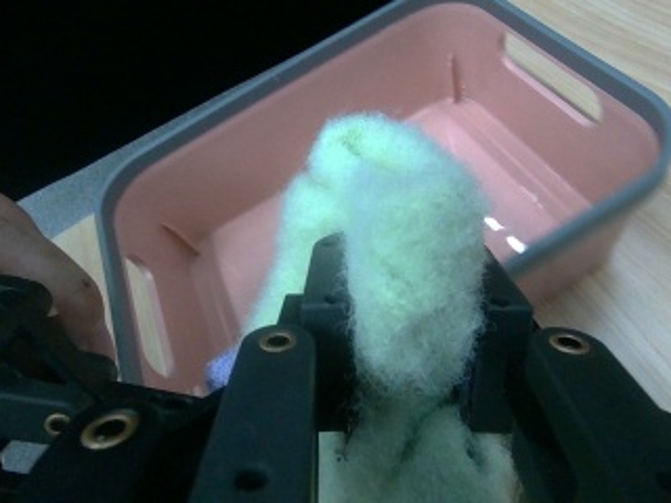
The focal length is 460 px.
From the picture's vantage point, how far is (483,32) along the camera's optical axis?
28.1 centimetres

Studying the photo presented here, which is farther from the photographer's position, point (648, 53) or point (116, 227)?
point (648, 53)

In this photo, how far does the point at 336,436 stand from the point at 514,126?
278mm

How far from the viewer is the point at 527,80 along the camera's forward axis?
10.51 inches

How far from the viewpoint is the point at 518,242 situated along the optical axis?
0.890 feet

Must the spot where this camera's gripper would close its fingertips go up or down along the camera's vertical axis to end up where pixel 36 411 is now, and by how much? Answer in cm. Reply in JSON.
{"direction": "down", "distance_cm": 1.9}

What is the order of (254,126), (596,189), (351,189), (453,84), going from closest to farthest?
1. (351,189)
2. (596,189)
3. (254,126)
4. (453,84)

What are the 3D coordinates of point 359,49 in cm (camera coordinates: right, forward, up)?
(1.6, 29.4, 13.1)

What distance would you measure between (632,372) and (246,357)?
0.226m

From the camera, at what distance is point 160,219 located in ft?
1.035

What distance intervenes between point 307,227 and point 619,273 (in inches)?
8.67

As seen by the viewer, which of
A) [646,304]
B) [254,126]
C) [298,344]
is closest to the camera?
[298,344]

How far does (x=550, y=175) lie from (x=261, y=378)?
27.5 cm

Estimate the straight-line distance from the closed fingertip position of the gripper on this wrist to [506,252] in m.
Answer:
0.183

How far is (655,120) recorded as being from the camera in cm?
19.3

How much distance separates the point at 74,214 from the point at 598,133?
4.153 ft

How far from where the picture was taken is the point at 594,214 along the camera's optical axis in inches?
6.96

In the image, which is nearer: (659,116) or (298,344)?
(298,344)

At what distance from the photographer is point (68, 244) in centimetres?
40.2

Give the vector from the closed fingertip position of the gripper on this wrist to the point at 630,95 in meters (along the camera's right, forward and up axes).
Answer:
(0.121, 0.089, 0.078)

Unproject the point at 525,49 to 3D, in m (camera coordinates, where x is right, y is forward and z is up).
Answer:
(0.126, 0.297, 0.135)

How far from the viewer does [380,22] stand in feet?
0.943

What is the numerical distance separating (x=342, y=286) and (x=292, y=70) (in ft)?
0.787

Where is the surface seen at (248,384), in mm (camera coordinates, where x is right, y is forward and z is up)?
(-12, 63, -18)

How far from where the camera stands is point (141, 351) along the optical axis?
8.68 inches

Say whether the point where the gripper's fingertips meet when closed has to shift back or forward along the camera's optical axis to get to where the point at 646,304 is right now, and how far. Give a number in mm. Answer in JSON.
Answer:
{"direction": "forward", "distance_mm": 122}

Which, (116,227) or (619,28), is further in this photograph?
(619,28)
